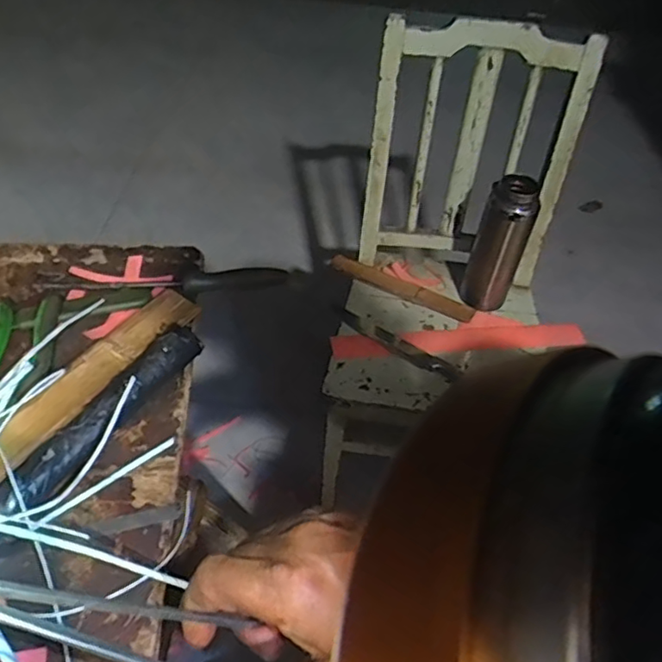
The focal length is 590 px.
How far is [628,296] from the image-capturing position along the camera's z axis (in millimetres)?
1400

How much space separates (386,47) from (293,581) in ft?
2.39

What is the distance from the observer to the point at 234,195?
5.109ft

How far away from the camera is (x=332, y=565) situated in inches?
10.96

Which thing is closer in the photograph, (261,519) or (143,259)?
(143,259)

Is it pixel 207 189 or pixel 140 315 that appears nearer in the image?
pixel 140 315

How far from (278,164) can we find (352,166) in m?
0.24

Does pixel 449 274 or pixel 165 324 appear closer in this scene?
pixel 165 324

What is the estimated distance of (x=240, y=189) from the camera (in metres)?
1.57

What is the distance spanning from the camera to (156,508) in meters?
0.45

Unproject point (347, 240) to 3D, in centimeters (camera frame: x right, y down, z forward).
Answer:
(4.5, -24.4, 158.5)

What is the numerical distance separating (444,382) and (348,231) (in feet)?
2.78

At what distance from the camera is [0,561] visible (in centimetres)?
42.2

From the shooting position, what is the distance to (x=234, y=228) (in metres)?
1.56

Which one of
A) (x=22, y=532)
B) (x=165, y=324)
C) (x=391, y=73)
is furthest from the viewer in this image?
(x=391, y=73)

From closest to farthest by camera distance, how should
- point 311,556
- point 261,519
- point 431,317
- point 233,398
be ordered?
1. point 311,556
2. point 431,317
3. point 261,519
4. point 233,398

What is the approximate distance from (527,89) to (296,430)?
2.340ft

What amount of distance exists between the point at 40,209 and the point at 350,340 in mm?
1184

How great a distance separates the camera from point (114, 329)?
54.4 cm

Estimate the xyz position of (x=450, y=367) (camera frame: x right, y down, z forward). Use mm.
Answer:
(169, 52, 837)

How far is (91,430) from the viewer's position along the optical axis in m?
0.46

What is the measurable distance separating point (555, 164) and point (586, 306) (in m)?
0.64

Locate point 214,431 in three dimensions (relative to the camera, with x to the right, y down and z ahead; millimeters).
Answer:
(-228, 196, 1155)
